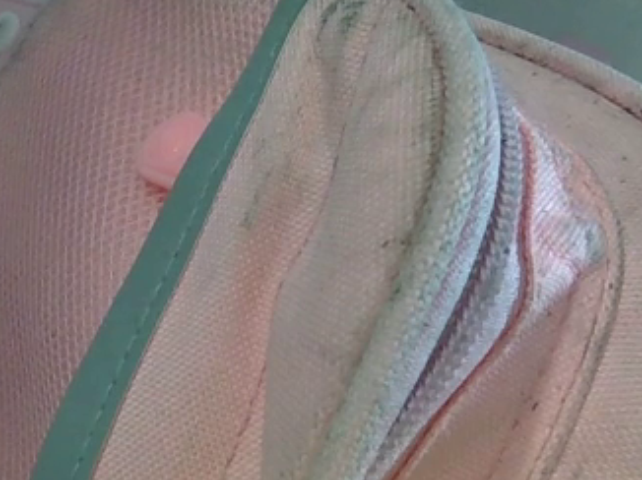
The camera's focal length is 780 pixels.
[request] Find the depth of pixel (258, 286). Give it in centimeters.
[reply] 12.2cm
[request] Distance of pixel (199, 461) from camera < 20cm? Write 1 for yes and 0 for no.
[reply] 1
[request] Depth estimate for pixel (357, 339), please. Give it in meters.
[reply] 0.091m
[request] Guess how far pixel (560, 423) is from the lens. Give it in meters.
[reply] 0.111m
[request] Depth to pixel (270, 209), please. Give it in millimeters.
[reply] 125mm
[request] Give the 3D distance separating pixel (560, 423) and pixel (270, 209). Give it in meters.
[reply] 0.054m
